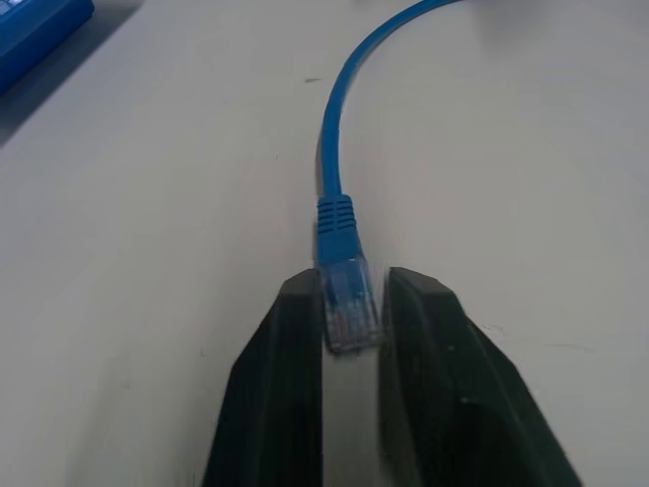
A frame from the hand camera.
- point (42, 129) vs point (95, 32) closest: point (42, 129)
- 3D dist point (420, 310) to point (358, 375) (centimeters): 3
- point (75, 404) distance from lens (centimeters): 9
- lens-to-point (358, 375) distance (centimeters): 9
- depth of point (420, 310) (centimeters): 7
